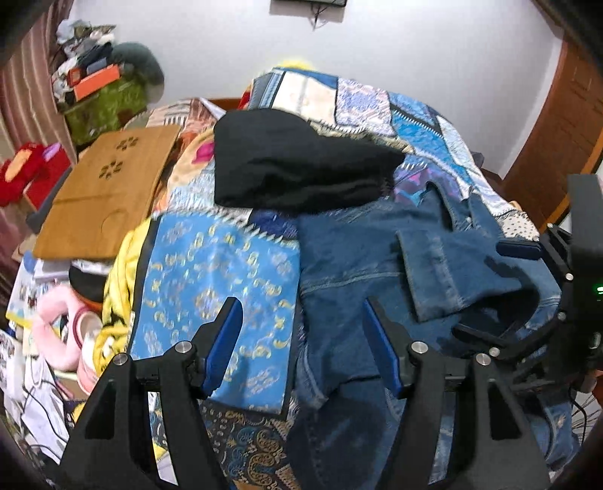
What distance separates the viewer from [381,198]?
31.3 cm

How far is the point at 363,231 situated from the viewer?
0.900ft

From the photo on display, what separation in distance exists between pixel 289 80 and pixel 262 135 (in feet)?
1.22

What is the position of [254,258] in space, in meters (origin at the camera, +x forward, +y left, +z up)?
(0.253, 0.052, -0.016)

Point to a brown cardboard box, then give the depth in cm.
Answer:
(106, 192), 37.5 cm

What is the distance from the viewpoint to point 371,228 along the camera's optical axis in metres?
0.28

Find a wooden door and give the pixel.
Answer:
(558,124)

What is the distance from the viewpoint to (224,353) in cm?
8.4

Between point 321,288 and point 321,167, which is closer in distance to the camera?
point 321,288

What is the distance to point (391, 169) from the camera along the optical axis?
1.047 ft

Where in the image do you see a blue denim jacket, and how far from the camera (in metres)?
(377,264), 0.242 metres

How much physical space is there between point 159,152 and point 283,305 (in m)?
0.54

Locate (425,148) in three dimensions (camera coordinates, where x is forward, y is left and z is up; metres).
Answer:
(0.552, -0.354, 0.270)

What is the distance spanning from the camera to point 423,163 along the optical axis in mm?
382

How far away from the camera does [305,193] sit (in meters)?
0.29

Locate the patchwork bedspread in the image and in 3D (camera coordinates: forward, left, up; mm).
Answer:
(211,271), at (226, 93, -30)

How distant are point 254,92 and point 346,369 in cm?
61.9

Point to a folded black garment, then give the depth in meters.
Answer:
[294,166], 0.266 meters

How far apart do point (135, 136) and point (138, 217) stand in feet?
1.26

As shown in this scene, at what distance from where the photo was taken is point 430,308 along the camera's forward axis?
0.19 metres

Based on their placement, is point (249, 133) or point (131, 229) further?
point (131, 229)

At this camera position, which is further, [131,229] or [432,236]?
[131,229]
